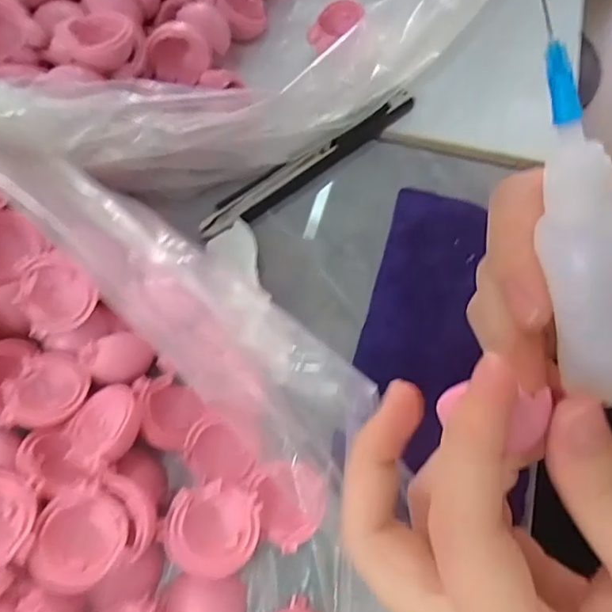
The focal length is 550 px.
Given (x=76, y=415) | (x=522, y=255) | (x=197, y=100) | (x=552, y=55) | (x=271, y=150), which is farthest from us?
(x=271, y=150)

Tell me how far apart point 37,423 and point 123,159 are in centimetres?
11.0

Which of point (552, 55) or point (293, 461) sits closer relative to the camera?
point (552, 55)

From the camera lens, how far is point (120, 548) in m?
0.179

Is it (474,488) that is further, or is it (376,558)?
(376,558)

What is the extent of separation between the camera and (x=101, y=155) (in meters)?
0.226

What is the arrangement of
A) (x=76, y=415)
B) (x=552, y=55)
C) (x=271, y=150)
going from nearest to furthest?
(x=552, y=55)
(x=76, y=415)
(x=271, y=150)

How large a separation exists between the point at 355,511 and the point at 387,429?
0.024m

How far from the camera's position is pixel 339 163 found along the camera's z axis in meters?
0.280

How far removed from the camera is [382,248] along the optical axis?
26.3 cm

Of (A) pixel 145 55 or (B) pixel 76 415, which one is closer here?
(B) pixel 76 415

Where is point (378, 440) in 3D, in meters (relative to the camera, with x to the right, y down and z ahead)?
(0.020, 0.038, 0.153)

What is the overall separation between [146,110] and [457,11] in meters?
0.184

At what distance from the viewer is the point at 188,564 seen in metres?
0.187

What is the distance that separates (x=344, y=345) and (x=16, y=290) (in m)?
0.134

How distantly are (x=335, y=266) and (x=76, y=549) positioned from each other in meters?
0.153

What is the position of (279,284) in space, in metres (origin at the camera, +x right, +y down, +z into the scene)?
(-0.012, -0.010, 0.251)

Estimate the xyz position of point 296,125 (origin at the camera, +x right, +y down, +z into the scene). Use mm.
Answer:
(-4, -86, 260)

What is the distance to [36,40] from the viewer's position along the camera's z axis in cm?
24.5

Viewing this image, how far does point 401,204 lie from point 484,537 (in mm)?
175

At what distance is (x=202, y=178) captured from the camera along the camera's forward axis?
25.5 cm

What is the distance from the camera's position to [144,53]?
0.254 meters

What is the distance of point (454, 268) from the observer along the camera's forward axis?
24.7 cm
